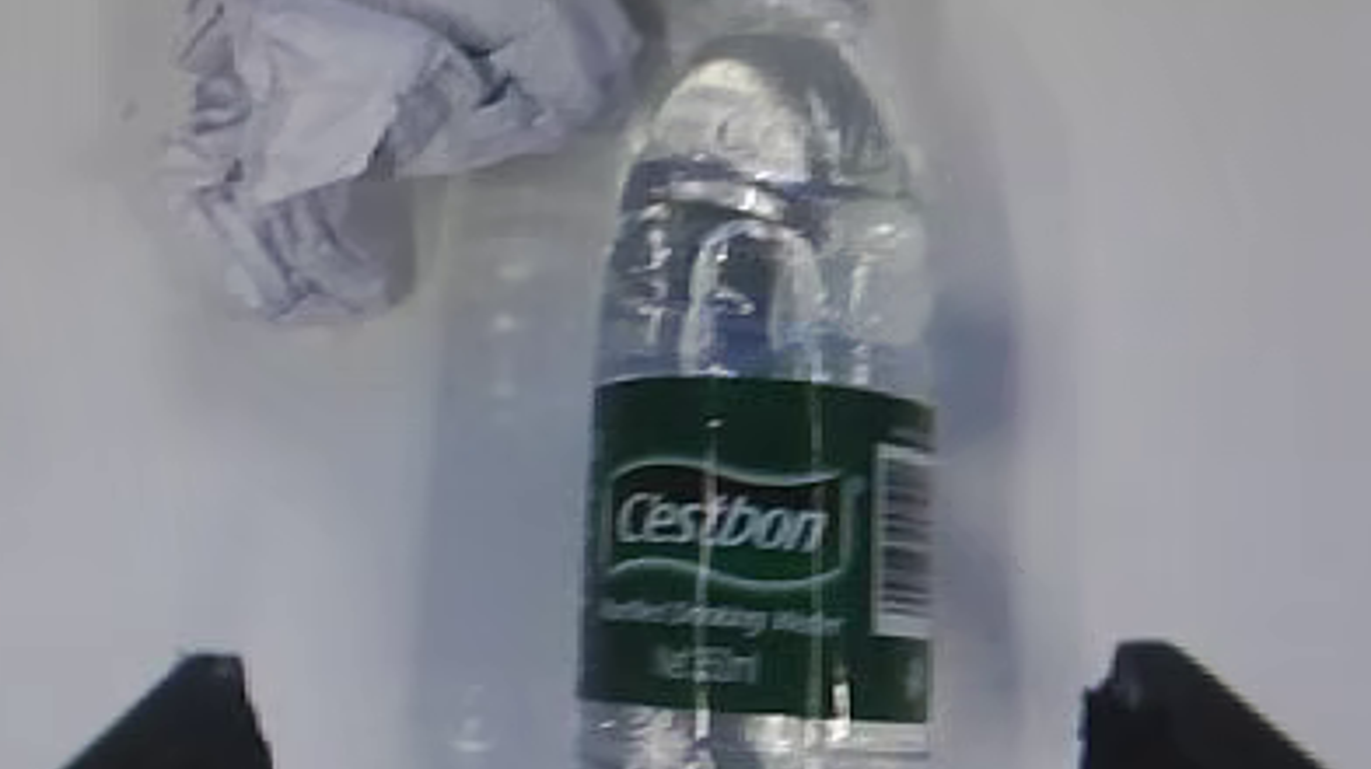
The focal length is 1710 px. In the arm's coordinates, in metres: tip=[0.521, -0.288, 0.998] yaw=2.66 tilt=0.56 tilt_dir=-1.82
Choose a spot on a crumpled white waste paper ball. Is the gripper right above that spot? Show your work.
Crumpled white waste paper ball: at (361, 64)
Where the gripper would land: (781, 611)
Error right in the image ≈ -0.073 m
Error up in the image ≈ 0.097 m
Image right, in the arm's axes = (cos(yaw), sin(yaw)) = (cos(2.66), sin(2.66)) = (-0.886, 0.463)
Image up, in the arm's axes = (-sin(yaw), cos(yaw)) = (-0.463, -0.886)
Move = error right * image right + error up * image up = -0.073 * (-0.886, 0.463) + 0.097 * (-0.463, -0.886) = (0.020, -0.120) m
Goal = tip + move = (0.521, -0.288) + (0.020, -0.120) = (0.541, -0.408) m
Distance to move = sqrt(0.020^2 + (-0.120)^2) = 0.122 m
Lined up (within 0.02 m)? 0.122 >= 0.02, so no
